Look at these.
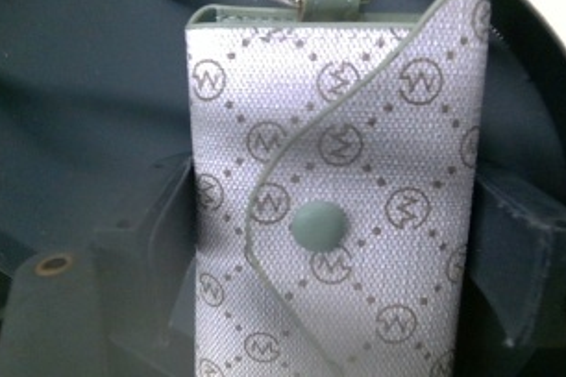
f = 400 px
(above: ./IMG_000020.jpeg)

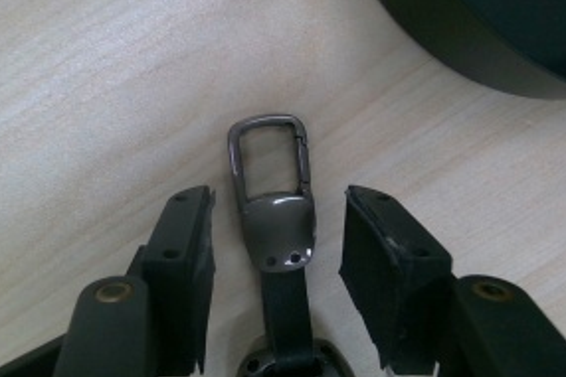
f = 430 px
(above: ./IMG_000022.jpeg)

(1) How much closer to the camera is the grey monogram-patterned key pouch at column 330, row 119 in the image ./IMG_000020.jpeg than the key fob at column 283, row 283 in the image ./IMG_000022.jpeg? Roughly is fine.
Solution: 45 millimeters
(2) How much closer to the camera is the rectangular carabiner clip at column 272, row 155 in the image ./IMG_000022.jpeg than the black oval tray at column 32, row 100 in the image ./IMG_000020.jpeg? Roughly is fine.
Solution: 53 millimeters
